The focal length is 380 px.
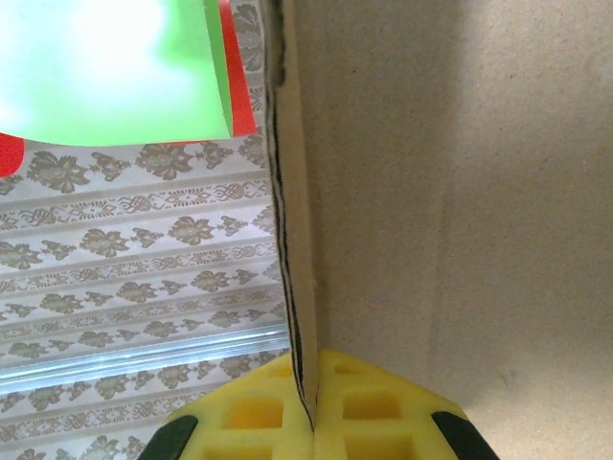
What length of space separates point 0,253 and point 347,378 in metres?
0.68

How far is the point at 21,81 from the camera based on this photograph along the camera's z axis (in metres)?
0.10

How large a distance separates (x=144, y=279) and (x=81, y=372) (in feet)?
1.12

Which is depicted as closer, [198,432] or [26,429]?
[198,432]

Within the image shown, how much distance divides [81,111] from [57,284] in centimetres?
65.1

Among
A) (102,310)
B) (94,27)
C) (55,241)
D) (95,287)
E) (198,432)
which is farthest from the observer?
(102,310)

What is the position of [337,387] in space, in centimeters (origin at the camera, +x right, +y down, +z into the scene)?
(0.6, 3.1, 7.3)

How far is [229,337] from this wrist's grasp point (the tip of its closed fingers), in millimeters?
801

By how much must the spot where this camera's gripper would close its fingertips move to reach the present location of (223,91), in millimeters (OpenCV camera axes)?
(-26, -75, 14)

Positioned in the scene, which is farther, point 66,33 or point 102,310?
point 102,310

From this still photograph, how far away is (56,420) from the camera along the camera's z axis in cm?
76.2

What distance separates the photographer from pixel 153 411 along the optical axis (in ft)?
2.52

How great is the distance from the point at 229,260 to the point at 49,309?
0.35 metres

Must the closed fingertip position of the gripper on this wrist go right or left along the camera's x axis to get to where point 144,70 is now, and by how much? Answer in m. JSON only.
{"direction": "left", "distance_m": 0.045}

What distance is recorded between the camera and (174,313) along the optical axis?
2.489 feet

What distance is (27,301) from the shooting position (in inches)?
25.61

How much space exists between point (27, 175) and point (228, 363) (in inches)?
21.47

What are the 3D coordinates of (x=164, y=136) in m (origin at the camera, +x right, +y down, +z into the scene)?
(-0.048, -0.031, 0.125)

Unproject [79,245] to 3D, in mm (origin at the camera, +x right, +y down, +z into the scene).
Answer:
(-357, 25, 576)

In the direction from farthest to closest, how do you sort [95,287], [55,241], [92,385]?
[92,385]
[95,287]
[55,241]

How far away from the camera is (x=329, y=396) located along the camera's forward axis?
69 millimetres

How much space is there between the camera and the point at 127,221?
0.56 m

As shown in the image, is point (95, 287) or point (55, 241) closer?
point (55, 241)

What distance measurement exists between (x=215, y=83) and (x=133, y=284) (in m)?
0.65

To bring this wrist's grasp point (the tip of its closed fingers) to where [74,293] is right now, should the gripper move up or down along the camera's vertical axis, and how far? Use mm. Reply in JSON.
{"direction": "down", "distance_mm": 78}

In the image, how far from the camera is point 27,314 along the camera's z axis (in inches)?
26.75

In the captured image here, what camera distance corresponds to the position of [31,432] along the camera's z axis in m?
0.75
